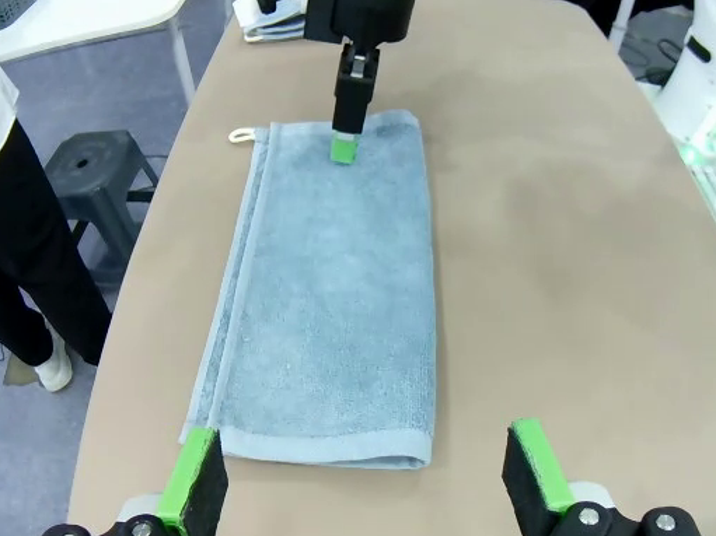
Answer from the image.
**Could you tell me how far apart point (48,130) and the towel @ (325,290) really are in cm? Reply in plain English.**
The towel @ (325,290) lies at a distance from point (48,130) of about 227.9 centimetres.

**Is it the case that point (32,279) lies farther from the camera than the towel @ (325,290)? Write 1 for yes and 0 for no.**
1

**I'm trying to figure out if point (432,102) or point (48,130) is closer to the camera. Which? Reply in plain English.**
Comparing point (432,102) with point (48,130), the nearer to the camera is point (432,102).

**What depth does the camera see point (604,449) at in cm? Reply in plain English.**
The z-distance from the camera to point (604,449) is 32.4 centimetres.

**Where along the depth axis is point (641,234), counting from the camera in cm? Reply in plain English.**
The distance from the camera to point (641,234) is 44.8 centimetres.

